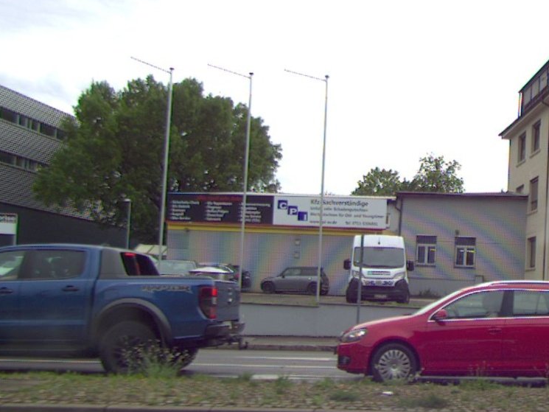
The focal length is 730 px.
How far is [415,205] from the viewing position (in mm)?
43040

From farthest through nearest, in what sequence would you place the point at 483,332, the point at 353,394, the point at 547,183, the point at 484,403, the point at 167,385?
the point at 547,183, the point at 483,332, the point at 167,385, the point at 353,394, the point at 484,403

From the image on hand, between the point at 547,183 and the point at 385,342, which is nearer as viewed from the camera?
the point at 385,342

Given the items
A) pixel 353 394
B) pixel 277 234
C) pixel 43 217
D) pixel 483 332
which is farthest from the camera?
pixel 43 217

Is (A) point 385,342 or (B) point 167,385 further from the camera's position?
(A) point 385,342

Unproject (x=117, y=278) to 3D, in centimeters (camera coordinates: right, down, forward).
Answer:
(-210, 98, 1059)

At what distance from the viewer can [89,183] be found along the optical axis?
6267 centimetres

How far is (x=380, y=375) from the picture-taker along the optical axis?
31.4 feet

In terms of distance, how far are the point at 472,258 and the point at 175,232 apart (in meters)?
17.0

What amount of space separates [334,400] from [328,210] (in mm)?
32389

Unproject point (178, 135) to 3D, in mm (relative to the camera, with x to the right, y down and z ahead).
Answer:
(-7413, -5389, 62940)

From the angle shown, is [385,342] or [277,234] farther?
[277,234]

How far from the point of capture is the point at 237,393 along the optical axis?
25.4 ft

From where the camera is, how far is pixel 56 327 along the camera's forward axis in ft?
35.0

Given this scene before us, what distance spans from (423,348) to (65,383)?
441 centimetres

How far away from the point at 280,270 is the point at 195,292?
27.6 meters

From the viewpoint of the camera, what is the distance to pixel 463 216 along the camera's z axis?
42025 mm

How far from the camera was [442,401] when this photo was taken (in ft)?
23.4

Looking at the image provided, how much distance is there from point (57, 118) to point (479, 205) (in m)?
39.1

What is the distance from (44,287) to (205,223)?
1225 inches

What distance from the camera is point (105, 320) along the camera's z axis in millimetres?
10825

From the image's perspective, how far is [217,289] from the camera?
1090cm

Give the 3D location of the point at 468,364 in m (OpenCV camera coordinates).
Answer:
(2.63, 2.07, 9.51)
